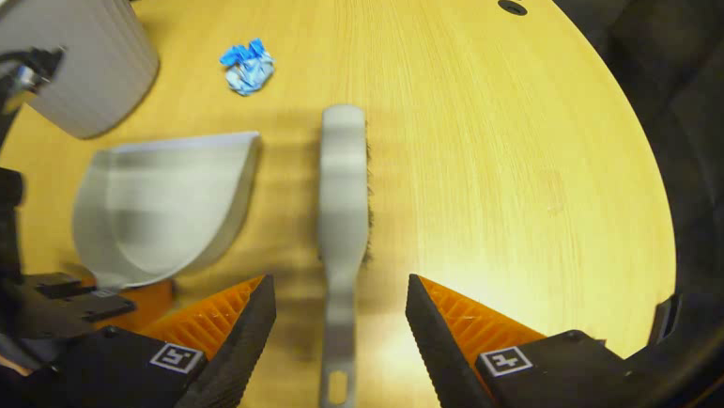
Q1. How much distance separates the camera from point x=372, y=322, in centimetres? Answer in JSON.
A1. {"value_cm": 23.9}

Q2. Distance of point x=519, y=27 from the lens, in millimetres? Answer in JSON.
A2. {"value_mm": 356}

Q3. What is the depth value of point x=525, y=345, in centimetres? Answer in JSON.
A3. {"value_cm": 8.0}

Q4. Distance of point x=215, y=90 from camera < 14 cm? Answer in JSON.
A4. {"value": false}

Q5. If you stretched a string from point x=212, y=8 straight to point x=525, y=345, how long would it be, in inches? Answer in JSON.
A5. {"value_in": 23.5}

